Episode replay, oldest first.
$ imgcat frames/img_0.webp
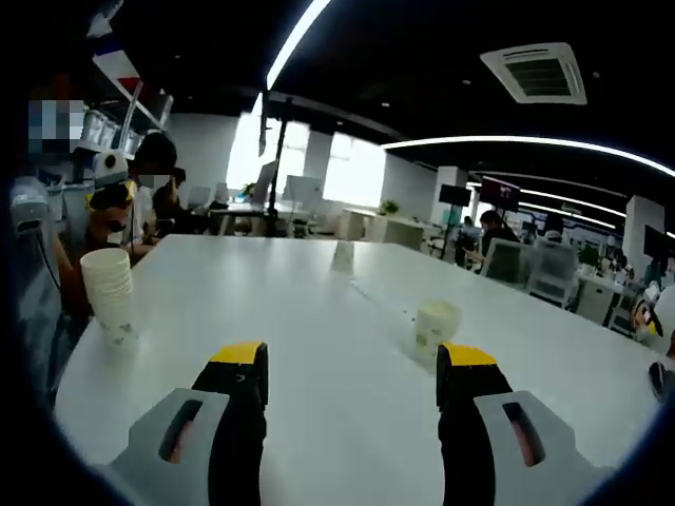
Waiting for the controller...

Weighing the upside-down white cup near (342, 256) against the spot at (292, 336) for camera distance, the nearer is the spot at (292, 336).
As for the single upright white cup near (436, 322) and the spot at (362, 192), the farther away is the spot at (362, 192).
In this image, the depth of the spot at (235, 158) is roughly 4.28 m.
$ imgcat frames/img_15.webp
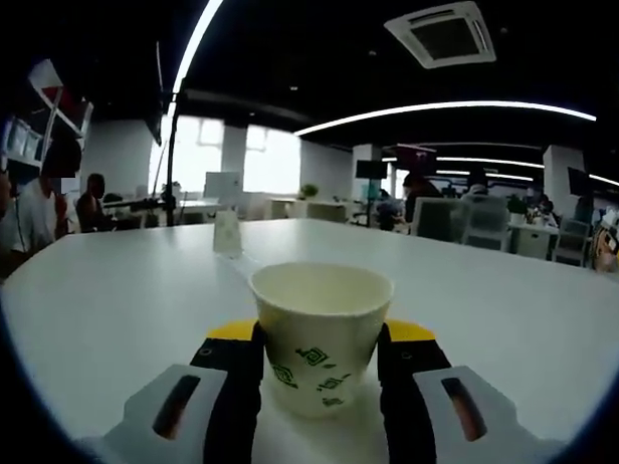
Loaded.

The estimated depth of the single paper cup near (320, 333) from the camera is 0.08 m.
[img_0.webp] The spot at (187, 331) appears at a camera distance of 0.25 m.
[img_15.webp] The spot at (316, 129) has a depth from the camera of 4.86 m.
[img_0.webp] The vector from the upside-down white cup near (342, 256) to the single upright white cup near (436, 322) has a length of 0.42 m.
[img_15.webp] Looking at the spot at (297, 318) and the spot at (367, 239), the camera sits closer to the spot at (297, 318).
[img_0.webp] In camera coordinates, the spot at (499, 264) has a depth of 1.36 m.
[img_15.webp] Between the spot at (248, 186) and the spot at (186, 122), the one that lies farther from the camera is the spot at (248, 186).
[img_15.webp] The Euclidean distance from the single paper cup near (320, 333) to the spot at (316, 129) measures 5.45 m.
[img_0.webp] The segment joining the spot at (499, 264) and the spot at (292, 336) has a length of 1.59 m.
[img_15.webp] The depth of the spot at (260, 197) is 5.41 m.
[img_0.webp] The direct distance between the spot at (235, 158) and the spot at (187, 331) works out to 5.08 m.
